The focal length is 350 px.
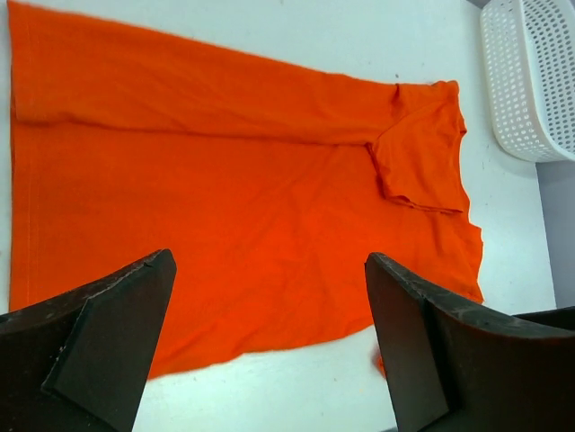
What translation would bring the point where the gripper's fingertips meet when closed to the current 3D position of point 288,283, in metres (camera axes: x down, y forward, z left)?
(0.053, 0.231, -0.014)

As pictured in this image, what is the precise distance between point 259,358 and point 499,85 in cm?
61.4

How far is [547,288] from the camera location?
0.656 m

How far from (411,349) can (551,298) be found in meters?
0.740

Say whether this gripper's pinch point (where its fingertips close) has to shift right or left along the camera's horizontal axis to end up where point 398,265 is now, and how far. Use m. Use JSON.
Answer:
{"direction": "right", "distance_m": 0.047}

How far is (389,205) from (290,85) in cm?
20.2

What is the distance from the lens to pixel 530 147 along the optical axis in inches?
23.49

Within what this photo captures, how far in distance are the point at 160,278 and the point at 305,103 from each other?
34.0 cm

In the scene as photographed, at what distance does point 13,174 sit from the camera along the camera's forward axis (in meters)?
0.275

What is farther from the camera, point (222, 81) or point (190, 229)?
point (222, 81)

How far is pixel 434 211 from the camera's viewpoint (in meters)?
0.514

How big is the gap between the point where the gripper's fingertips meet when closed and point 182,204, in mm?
210

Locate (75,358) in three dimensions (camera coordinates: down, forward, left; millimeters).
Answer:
(33, 82, 48)

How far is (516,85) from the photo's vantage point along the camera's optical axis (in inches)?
22.95

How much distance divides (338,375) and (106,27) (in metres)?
0.429

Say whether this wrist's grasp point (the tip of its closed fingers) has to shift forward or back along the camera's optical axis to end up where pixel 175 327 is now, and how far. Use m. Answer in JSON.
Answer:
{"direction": "forward", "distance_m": 0.169}

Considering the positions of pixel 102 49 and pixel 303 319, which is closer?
pixel 102 49

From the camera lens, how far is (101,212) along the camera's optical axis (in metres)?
0.301

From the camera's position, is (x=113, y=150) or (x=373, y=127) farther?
(x=373, y=127)

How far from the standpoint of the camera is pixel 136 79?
332mm

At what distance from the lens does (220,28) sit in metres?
0.388

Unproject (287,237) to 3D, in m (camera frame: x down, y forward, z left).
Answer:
(0.019, 0.387, -0.007)

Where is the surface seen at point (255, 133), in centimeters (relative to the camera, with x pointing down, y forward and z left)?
(-9.4, 38.7, 2.8)

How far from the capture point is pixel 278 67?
41.5 centimetres

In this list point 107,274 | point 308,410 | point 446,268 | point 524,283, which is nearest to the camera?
point 107,274

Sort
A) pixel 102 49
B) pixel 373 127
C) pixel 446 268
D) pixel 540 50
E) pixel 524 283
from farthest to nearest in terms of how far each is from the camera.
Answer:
pixel 540 50 → pixel 524 283 → pixel 446 268 → pixel 373 127 → pixel 102 49

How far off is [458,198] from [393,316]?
48.1 centimetres
